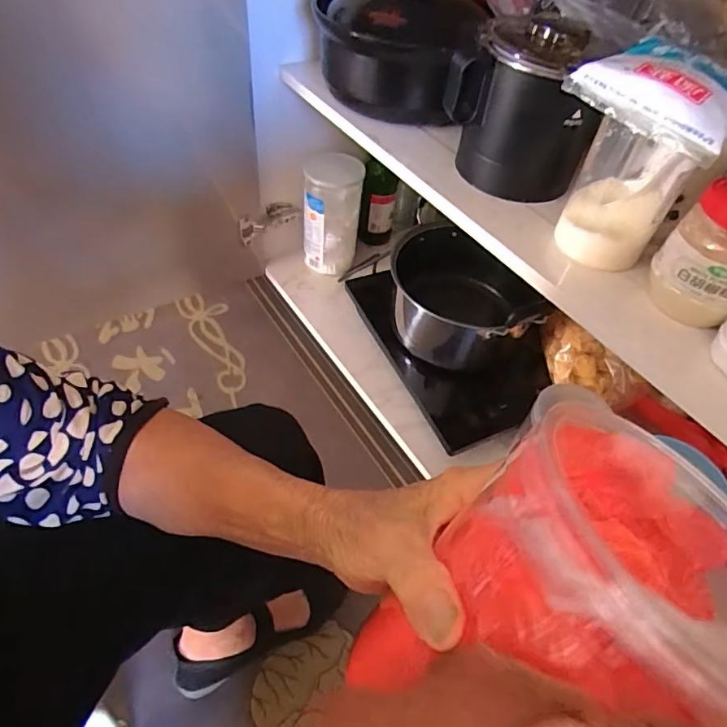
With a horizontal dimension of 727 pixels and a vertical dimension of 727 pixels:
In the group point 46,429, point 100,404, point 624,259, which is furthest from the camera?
point 624,259

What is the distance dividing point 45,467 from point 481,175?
18.85 inches

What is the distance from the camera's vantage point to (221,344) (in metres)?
0.961

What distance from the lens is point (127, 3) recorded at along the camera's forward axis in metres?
0.849

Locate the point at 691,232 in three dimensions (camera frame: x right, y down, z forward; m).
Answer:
(0.271, -0.109, 0.415)

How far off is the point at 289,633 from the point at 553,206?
58.3 cm

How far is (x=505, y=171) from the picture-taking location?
53.4cm

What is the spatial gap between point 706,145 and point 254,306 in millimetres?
795

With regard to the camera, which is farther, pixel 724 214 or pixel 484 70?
pixel 484 70

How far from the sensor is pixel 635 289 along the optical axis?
0.469m

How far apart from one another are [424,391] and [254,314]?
384 mm

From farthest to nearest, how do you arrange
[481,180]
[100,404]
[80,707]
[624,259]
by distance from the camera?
[481,180], [624,259], [80,707], [100,404]

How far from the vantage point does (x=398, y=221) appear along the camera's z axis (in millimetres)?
977

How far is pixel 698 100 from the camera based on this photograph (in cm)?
34.5

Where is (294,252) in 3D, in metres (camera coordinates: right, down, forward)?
(-0.135, -0.221, 1.000)

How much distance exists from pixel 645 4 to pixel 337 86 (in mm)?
344

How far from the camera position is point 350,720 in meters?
0.182

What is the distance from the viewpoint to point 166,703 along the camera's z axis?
624 millimetres

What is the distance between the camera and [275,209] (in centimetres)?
90.2

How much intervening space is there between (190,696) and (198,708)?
0.050 feet

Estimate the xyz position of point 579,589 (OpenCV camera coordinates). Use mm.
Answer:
(62, 64, 153)

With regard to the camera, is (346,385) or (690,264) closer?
(690,264)

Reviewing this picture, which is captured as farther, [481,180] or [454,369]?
[454,369]
